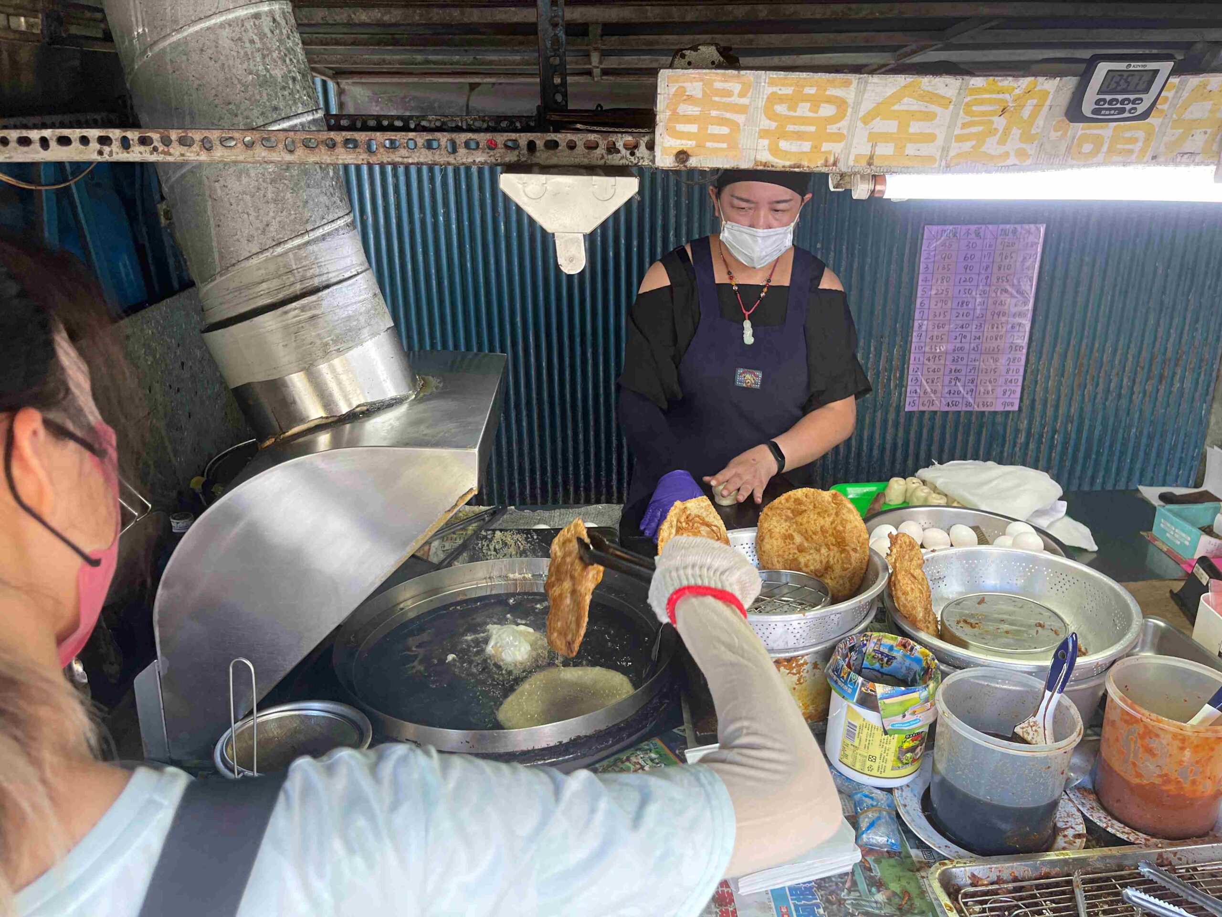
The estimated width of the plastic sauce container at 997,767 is 0.14 metres.
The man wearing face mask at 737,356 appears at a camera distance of 1.92 metres.
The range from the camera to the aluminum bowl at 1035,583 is 1.38 metres.
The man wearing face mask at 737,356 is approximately 0.45 metres in width.
